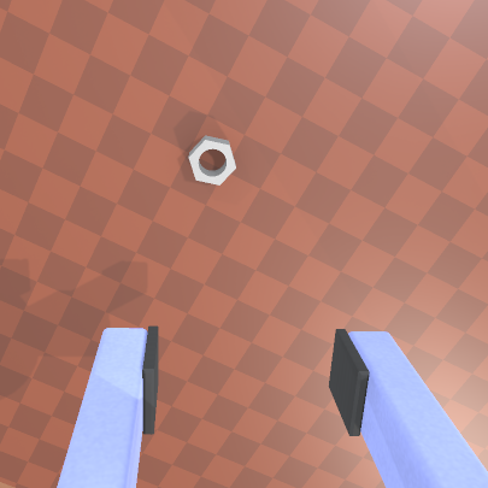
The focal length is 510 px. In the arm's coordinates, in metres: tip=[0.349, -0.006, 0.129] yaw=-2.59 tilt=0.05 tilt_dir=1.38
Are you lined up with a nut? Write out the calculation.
Nut: pixel (209, 174)
Going straight down, the gripper lands at: (225, 193)
Offset right in the image ~ -0.007 m
Offset up in the image ~ 0.009 m
Image right, in the arm's axes = (cos(yaw), sin(yaw)) = (cos(-2.59), sin(-2.59)) = (-0.852, -0.524)
Image up, in the arm's axes = (-sin(yaw), cos(yaw)) = (0.524, -0.852)
Move = offset right * image right + offset up * image up = -0.007 * (-0.852, -0.524) + 0.009 * (0.524, -0.852) = (0.011, -0.004) m
Goal = tip + move = (0.349, -0.006) + (0.011, -0.004) = (0.360, -0.010) m
Length of the move = sqrt(0.011**2 + (-0.004)**2) = 0.012 m
Lined up (within 0.02 m)? 0.012 < 0.02, so yes
